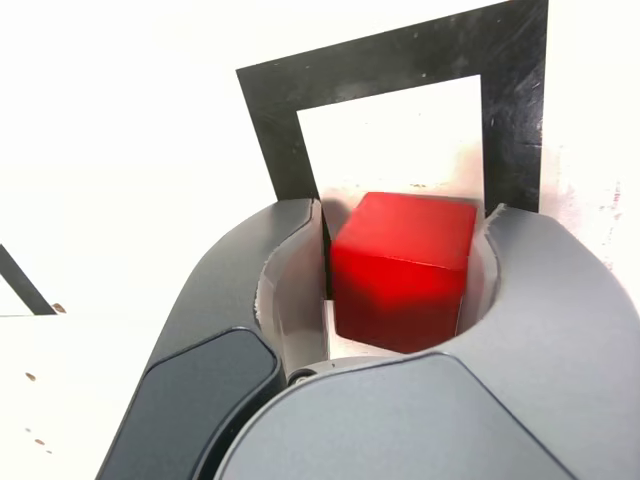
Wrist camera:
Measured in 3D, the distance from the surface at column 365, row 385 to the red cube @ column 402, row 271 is 5.7 centimetres.
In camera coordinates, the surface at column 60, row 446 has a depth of 35.7 centimetres.
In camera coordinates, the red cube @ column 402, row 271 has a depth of 11.1 centimetres.
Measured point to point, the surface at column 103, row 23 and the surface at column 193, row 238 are 9.0 centimetres apart.
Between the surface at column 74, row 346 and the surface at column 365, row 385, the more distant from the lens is the surface at column 74, row 346.
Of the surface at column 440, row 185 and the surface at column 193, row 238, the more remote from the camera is the surface at column 193, row 238.
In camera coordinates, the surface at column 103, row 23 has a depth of 13.7 centimetres.
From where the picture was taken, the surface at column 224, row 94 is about 14.1 centimetres away.
